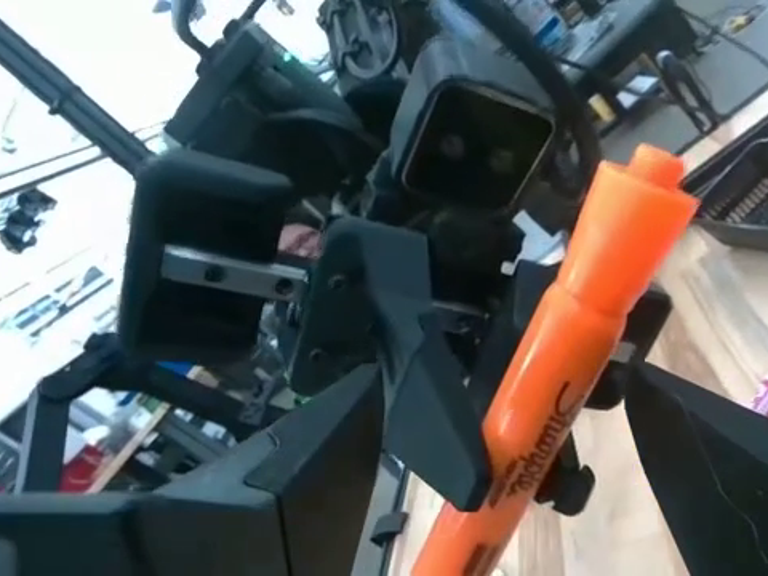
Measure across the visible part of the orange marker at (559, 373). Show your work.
Physical size: about 1.6 cm
Endpoints: (516, 353), (591, 388)
Size in pixels = sqrt((591 - 516)^2 + (388 - 353)^2) = 83 px
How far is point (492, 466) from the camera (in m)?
0.108
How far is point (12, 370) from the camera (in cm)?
423.7
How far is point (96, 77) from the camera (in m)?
3.244
